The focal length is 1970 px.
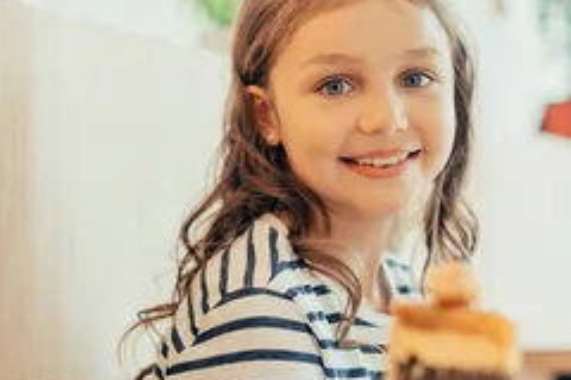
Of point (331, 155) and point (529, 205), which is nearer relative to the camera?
point (331, 155)

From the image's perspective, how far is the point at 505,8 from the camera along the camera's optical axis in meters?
4.67

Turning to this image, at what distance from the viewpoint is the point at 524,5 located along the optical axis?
5.00 meters

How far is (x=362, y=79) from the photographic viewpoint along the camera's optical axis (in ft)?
5.84

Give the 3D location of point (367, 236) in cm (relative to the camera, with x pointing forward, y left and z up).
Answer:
(181, -8, -4)

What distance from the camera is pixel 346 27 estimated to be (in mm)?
1764

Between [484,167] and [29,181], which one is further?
[484,167]

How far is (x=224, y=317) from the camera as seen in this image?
153 centimetres

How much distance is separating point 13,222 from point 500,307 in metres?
1.72

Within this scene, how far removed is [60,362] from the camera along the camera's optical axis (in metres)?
1.90

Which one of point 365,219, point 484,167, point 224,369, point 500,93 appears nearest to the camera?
point 224,369

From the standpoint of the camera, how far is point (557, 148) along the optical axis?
12.8 ft

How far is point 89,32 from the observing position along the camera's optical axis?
196 cm

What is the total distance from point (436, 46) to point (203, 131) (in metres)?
0.45

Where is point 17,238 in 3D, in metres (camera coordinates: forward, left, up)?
(1.82, 0.25, -0.05)

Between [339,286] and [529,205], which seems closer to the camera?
[339,286]

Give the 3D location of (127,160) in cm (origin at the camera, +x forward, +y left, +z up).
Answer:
(203, 16, 3)

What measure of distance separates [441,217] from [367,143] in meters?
0.33

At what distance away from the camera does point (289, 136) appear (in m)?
1.80

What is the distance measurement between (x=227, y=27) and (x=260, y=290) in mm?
980

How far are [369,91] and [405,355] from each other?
1.98 feet

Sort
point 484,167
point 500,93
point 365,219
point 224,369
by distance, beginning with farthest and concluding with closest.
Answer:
1. point 500,93
2. point 484,167
3. point 365,219
4. point 224,369

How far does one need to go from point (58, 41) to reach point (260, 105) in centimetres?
21
